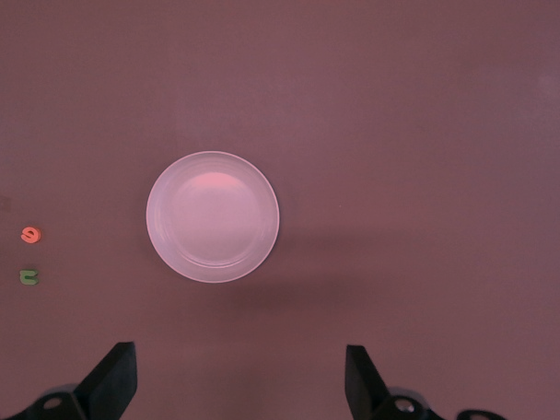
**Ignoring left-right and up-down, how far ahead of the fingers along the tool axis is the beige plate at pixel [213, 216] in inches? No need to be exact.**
15 inches

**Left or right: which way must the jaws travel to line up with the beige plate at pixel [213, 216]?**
left

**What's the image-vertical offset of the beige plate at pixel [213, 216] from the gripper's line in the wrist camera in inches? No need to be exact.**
up by 1 inch

